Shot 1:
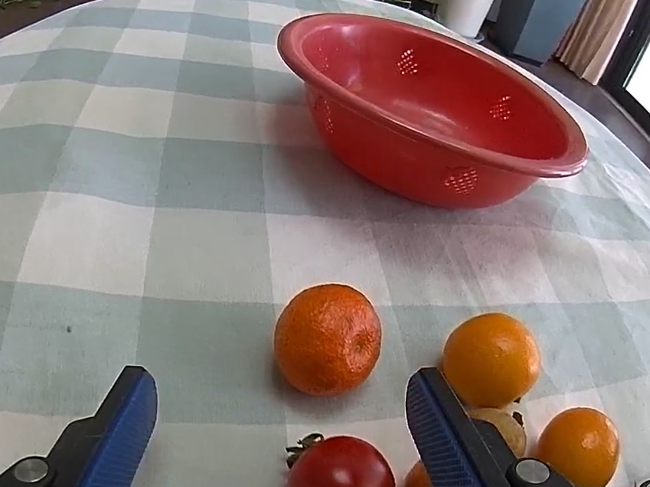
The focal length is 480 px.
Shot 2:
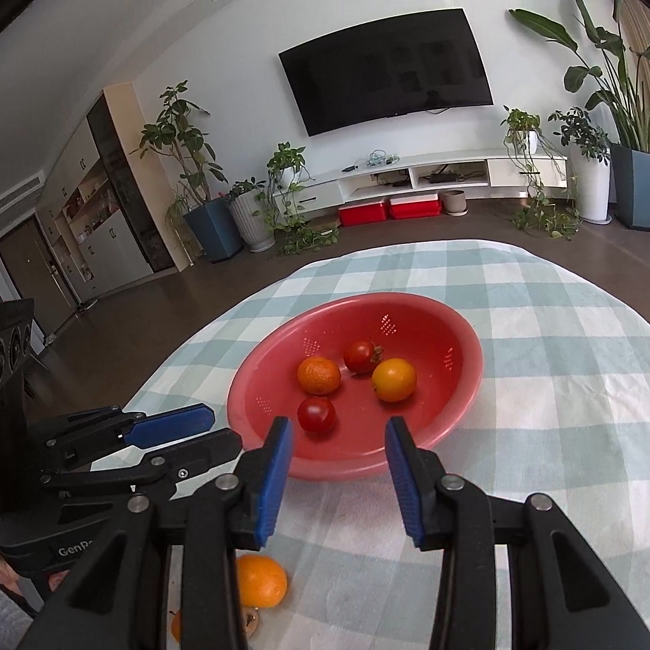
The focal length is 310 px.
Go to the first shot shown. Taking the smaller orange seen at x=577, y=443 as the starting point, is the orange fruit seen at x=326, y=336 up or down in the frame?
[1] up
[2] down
1
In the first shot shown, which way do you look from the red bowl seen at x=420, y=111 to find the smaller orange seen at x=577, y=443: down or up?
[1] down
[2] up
1
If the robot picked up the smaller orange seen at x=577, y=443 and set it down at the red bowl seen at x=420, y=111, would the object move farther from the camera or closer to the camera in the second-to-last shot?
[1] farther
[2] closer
1
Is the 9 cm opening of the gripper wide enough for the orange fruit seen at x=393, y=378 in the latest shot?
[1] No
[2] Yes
2
